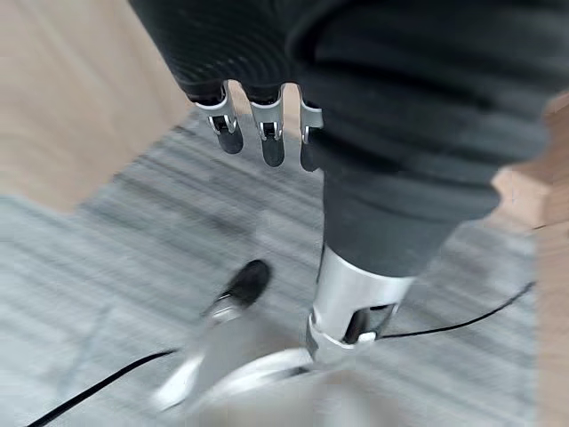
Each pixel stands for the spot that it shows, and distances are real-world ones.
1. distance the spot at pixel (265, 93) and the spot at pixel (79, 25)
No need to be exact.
Approx. 33 centimetres.
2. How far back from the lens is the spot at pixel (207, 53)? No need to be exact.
Approx. 7 centimetres.
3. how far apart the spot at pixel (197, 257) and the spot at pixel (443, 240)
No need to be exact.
Approx. 54 centimetres.
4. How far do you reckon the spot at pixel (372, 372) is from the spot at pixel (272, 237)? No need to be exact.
Approx. 32 centimetres.
